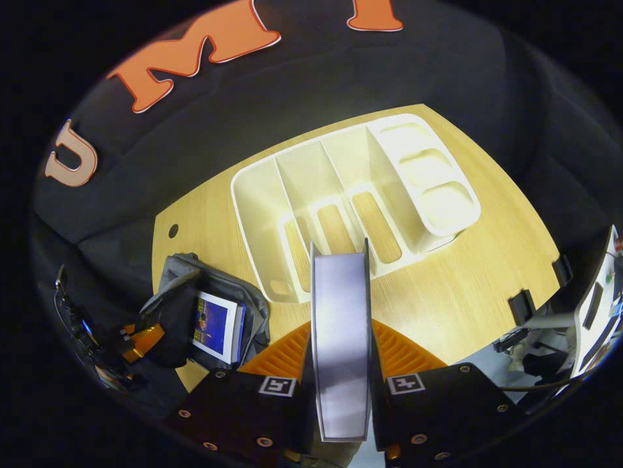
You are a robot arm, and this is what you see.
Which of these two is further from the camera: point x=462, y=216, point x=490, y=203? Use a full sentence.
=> Comparing point x=462, y=216 with point x=490, y=203, the object at greater depth is point x=490, y=203.
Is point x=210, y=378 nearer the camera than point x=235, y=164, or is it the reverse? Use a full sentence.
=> Depth-wise, of point x=210, y=378 and point x=235, y=164, the nearer is point x=210, y=378.
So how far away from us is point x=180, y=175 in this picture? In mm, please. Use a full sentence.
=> From the lens, point x=180, y=175 is about 560 mm away.
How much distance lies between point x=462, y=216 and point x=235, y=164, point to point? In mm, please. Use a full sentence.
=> Point x=462, y=216 and point x=235, y=164 are 655 mm apart.
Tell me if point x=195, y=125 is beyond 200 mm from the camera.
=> Yes.
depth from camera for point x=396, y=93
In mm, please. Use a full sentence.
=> The range from the camera to point x=396, y=93 is 460 mm.
